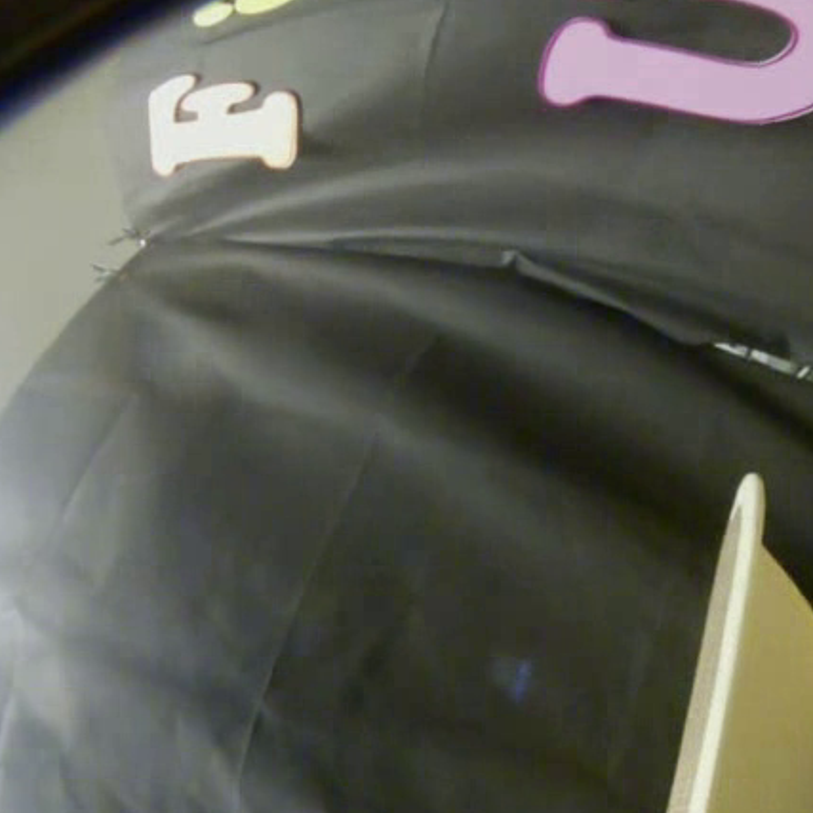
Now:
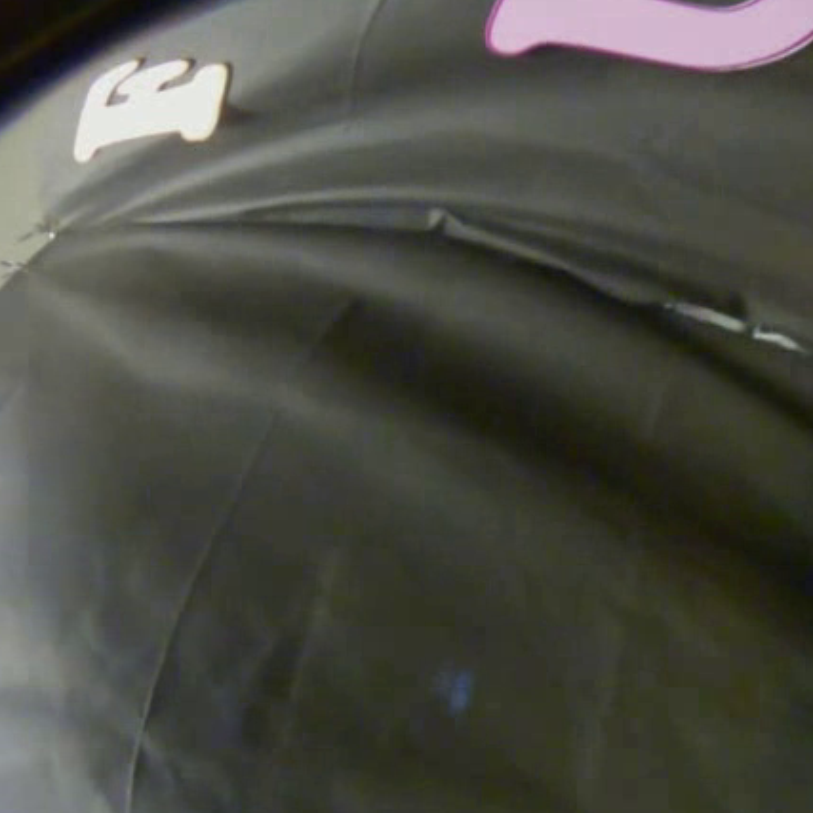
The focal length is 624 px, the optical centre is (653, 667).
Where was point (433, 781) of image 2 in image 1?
[493, 753]
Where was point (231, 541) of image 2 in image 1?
[334, 548]
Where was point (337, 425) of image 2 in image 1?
[427, 452]
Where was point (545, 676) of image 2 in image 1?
[592, 673]
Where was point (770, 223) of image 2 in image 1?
[810, 273]
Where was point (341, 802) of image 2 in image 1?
[416, 766]
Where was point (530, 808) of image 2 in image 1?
[571, 780]
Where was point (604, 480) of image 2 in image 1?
[653, 509]
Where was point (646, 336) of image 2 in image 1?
[697, 377]
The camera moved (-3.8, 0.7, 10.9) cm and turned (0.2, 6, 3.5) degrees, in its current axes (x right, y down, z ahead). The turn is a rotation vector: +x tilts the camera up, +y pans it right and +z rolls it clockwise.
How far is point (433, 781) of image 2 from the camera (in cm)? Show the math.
Match in image 1: (493, 753)
Lens distortion: too large to triangulate
Depth by eye ≈ 48.9 cm
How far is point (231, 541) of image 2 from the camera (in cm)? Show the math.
Match in image 1: (334, 548)
Lens distortion: too large to triangulate
Depth by eye ≈ 46.7 cm
